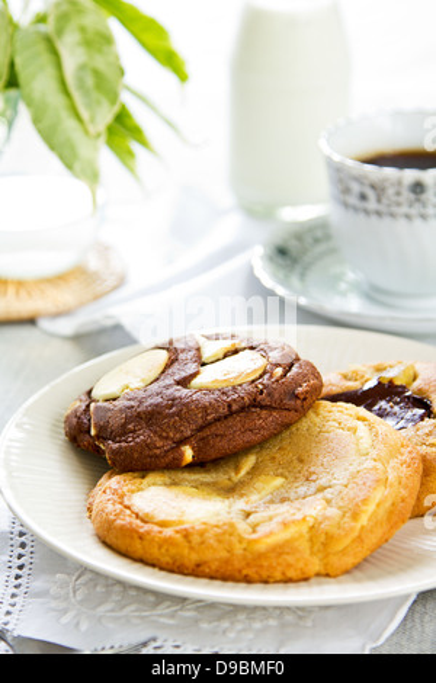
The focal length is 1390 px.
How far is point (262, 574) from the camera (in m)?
0.403
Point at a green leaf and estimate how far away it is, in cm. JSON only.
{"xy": [54, 105], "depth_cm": 54.3}
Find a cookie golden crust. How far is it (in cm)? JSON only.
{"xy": [269, 503], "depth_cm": 41.9}
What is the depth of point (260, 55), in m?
0.646
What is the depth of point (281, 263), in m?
0.614
